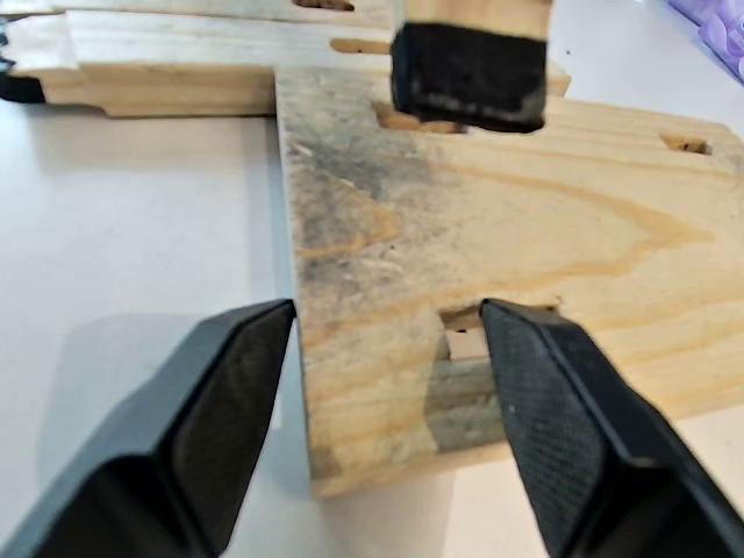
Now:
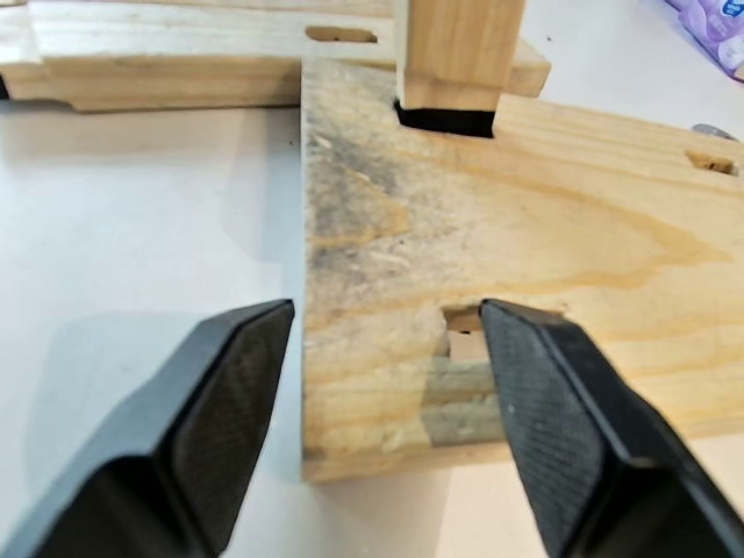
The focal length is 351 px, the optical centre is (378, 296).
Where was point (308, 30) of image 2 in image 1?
[332, 42]
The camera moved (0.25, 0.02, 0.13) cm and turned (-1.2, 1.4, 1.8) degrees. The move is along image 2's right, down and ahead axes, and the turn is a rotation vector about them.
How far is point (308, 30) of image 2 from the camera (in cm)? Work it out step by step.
Match in image 1: (332, 42)
Lens distortion: small
With the camera's turn undone = (332, 42) rotated by (1.2, -1.4, -1.8) degrees = (314, 31)
Shift in x = 314 − 308 = 6 px, too small to triangulate
Depth ≈ 19.1 cm
